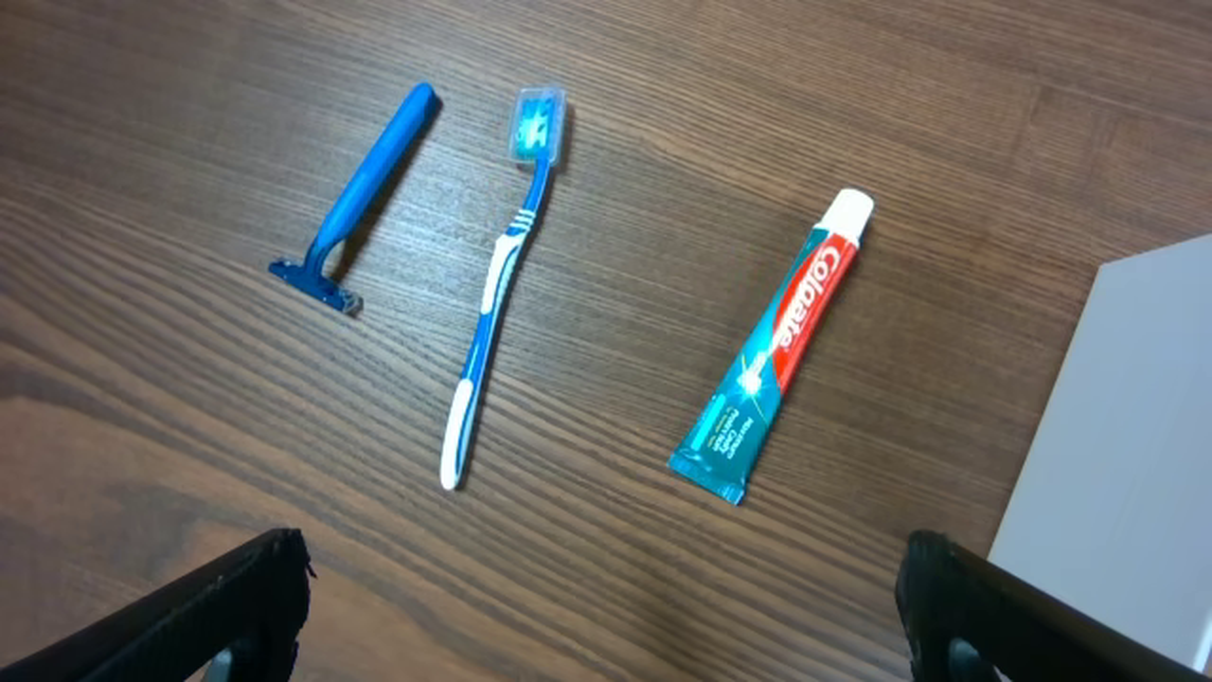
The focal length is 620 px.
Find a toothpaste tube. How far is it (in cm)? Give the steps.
Location: (712, 457)
Edge pixels: (702, 484), (867, 196)
Span in the image = √((867 − 702)² + (484 − 196)²) = 332 px
Actual span ≈ 14.3 cm
Depth = focal length × actual span ÷ span in the image = 620 × 14.3 ÷ 332 = 26.7 cm
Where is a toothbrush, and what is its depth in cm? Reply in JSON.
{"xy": [536, 129], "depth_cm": 27.8}
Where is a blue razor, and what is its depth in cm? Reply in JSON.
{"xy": [305, 277], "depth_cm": 27.8}
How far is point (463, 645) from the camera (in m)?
0.271
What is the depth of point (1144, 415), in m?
0.213
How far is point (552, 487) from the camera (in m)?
0.276
